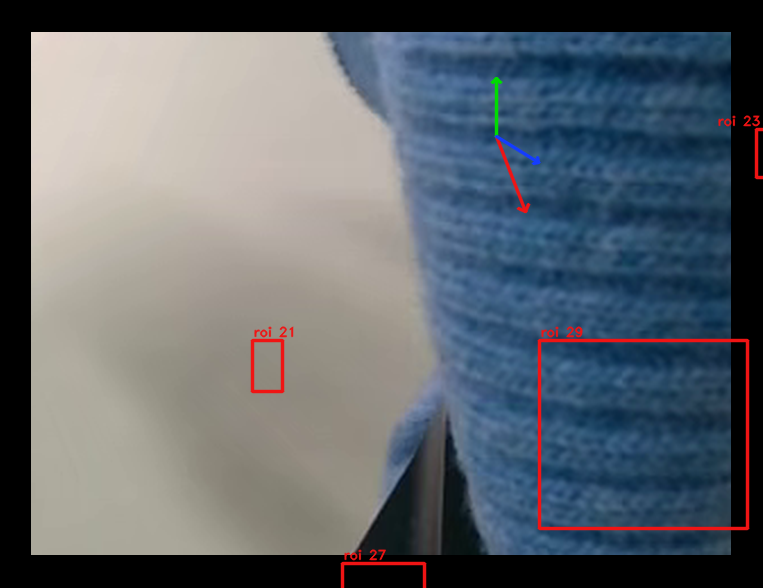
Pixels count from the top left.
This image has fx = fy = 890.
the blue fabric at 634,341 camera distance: 0.052 metres.
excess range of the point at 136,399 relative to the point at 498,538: 0.219 metres.
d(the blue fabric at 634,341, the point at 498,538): 0.016 metres.
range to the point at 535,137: 0.051 metres.
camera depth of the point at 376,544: 0.068 metres.
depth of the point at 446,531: 0.067 metres.
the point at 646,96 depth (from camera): 0.049 metres.
